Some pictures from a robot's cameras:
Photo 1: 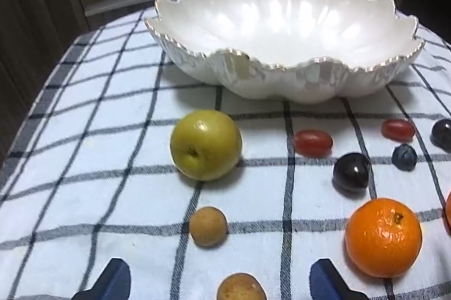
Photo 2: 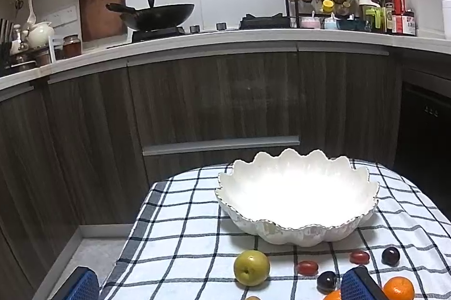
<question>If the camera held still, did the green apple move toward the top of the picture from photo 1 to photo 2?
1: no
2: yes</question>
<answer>1</answer>
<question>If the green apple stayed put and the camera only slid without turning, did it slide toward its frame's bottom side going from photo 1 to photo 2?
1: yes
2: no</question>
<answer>2</answer>
